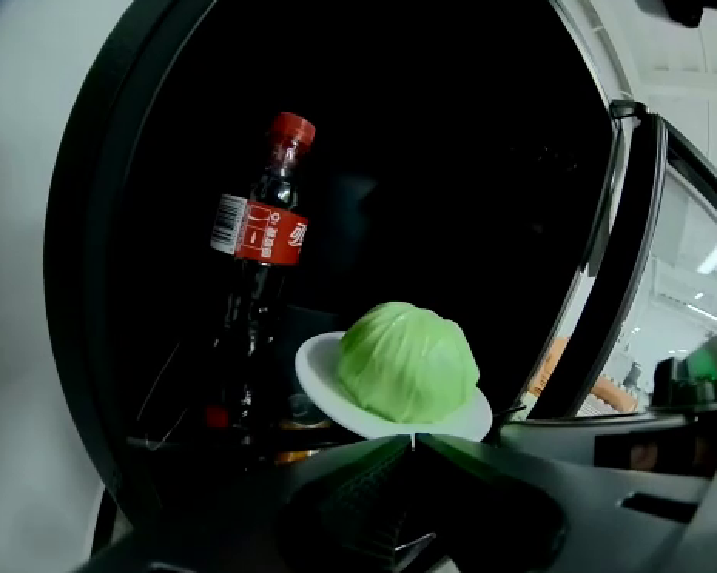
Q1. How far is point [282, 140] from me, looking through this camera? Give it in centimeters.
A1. 14.6

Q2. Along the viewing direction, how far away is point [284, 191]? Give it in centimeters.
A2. 14.9

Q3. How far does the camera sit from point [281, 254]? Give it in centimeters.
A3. 15.3

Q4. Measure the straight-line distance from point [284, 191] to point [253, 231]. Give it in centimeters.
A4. 3.3

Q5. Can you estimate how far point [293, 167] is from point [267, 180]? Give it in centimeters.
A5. 2.1

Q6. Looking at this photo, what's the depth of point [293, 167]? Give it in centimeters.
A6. 15.1

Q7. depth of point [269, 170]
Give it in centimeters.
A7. 14.3

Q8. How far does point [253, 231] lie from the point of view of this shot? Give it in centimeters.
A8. 14.1

